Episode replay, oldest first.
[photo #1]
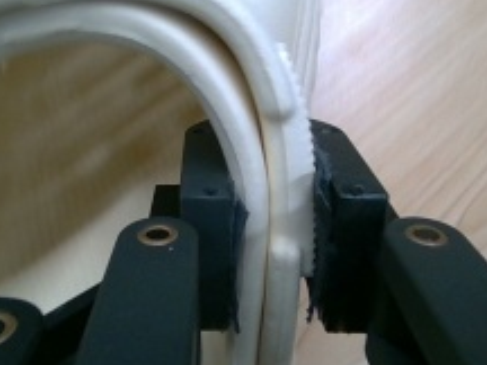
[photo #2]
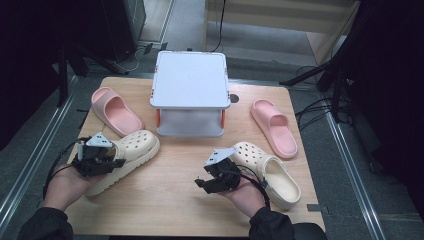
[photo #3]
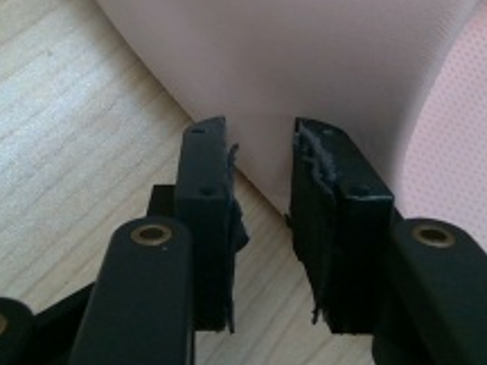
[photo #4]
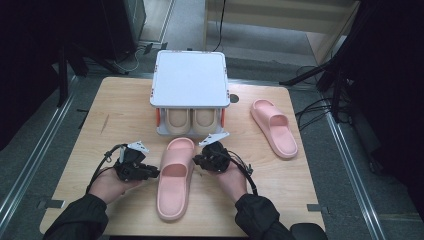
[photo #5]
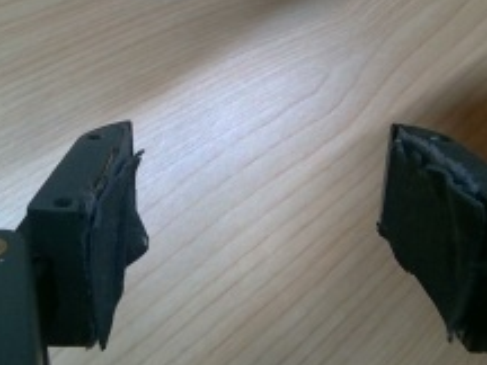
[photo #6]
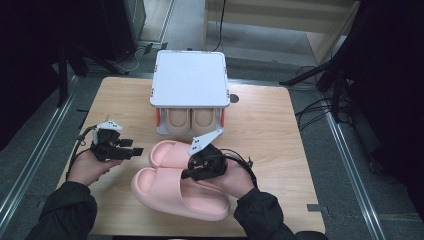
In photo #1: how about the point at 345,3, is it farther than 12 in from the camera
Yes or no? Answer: no
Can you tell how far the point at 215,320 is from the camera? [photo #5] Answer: The depth is 6.1 in.
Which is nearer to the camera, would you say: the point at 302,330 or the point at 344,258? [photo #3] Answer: Should be the point at 344,258.
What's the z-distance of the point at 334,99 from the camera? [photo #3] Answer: Its depth is about 3.5 in.
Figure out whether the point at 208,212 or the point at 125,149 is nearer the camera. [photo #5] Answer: The point at 125,149, I think.
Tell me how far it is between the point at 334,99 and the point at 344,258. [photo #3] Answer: Close to 1.1 in.
